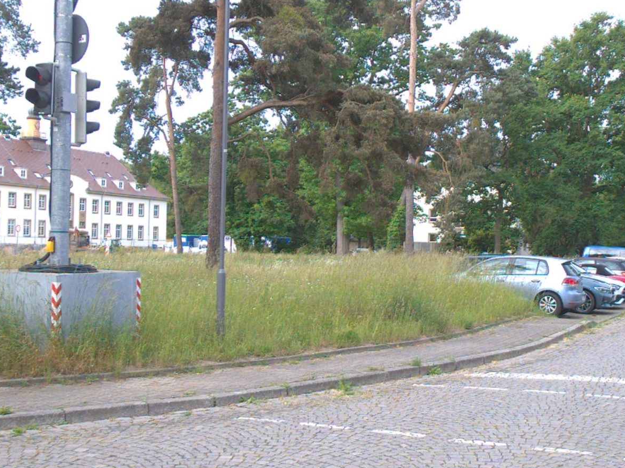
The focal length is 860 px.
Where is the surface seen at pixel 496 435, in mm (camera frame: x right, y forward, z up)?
(1584, 7314, -1654)

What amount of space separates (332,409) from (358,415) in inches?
19.1

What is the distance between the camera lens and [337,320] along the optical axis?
42.2ft

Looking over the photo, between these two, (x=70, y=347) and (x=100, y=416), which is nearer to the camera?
(x=100, y=416)

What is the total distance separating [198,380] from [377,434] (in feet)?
10.3

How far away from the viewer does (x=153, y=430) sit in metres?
7.55

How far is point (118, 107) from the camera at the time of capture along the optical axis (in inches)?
2868

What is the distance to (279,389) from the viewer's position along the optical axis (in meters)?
9.38

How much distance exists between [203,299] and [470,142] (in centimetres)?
6136

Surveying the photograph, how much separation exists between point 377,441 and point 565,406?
2656mm

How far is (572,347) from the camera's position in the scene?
49.1ft

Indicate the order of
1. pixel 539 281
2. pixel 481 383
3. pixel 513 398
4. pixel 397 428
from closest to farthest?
pixel 397 428
pixel 513 398
pixel 481 383
pixel 539 281

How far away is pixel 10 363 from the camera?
30.2ft

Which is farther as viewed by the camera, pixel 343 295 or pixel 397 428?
pixel 343 295

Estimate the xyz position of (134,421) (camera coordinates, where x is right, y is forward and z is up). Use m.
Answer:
(-1.68, 8.14, -1.70)

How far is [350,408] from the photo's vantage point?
864 centimetres

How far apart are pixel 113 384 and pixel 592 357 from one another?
24.7 ft

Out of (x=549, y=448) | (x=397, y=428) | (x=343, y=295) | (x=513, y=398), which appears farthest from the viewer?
(x=343, y=295)

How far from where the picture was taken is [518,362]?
507 inches

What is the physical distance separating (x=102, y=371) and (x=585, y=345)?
29.9 ft

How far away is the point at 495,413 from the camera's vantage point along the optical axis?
8409mm

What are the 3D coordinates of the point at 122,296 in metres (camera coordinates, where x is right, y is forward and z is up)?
(-2.18, 9.88, -0.68)
